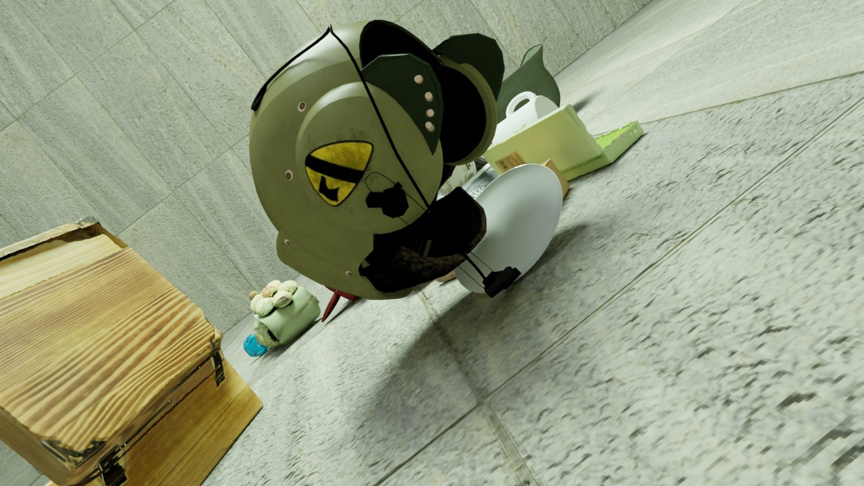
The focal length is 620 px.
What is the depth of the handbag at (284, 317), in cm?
117.9
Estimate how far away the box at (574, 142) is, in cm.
75.3
